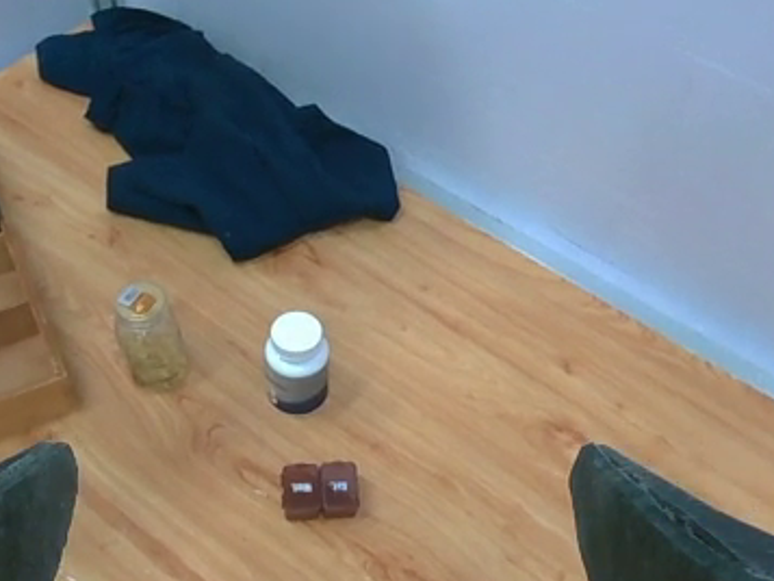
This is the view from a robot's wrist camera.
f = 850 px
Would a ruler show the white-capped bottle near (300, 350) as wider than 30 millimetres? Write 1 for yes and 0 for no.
1

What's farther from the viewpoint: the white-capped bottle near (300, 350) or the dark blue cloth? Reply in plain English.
Depth comparison of the white-capped bottle near (300, 350) and the dark blue cloth: the farther is the dark blue cloth.

